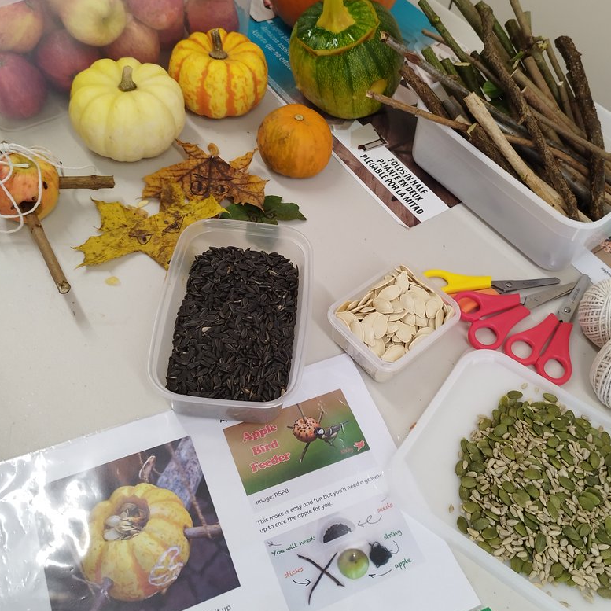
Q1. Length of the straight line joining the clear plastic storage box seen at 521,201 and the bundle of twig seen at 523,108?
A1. The distance is about 8.6 centimeters.

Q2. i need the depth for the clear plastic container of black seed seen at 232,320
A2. The depth is 62.2 centimeters.

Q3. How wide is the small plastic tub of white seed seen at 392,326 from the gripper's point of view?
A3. It measures about 7.8 centimeters.

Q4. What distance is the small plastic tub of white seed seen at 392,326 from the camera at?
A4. Approximately 63.9 centimeters.

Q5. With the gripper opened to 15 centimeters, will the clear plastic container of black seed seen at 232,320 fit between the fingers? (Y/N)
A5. Y

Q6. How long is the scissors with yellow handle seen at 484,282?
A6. around 12.0 centimeters

